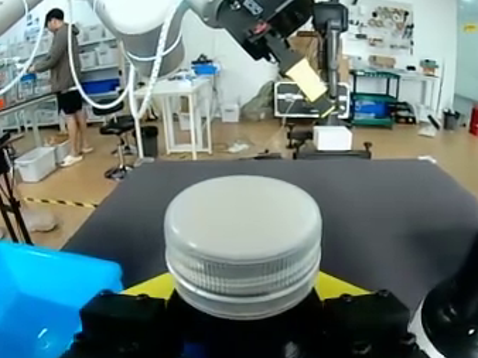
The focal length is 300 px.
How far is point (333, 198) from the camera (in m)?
0.485
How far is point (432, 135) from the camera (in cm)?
338.6
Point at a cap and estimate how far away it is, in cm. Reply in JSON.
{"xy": [241, 232], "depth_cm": 7.6}
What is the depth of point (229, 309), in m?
0.074
